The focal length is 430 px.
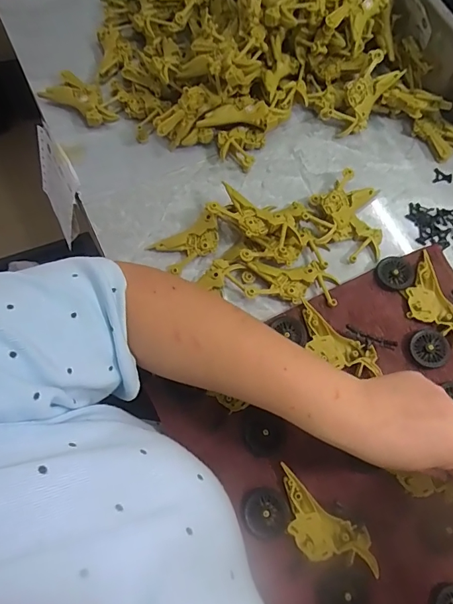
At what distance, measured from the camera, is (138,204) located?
49.8 centimetres

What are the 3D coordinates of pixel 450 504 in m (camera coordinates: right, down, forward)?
(0.190, 0.172, 0.365)

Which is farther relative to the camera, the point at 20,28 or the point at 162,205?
the point at 20,28

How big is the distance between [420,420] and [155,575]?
0.20 meters

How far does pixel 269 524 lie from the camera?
361 millimetres

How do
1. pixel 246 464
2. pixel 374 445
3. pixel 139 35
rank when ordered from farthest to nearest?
pixel 139 35 > pixel 246 464 > pixel 374 445

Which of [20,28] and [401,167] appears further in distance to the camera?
[20,28]

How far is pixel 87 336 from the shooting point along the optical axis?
29.3 centimetres

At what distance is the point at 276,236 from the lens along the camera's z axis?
1.494 feet

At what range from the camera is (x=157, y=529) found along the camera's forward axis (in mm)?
243

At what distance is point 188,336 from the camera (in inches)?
12.65

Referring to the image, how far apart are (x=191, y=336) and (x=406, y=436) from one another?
17.0 centimetres

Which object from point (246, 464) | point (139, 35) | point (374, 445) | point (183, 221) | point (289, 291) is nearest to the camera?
point (374, 445)

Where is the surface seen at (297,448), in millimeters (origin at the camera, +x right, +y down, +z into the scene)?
(63, 129, 379)

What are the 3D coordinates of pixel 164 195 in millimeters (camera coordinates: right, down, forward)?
(-72, -125, 503)

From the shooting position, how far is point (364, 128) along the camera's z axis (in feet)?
1.74

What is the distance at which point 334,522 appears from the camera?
0.36 m

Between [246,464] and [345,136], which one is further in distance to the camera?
[345,136]

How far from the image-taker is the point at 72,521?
213mm

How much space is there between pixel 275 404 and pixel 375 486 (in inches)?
5.25

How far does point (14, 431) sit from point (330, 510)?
0.864 ft

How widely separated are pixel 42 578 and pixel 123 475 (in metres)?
0.07

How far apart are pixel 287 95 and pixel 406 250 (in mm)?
235
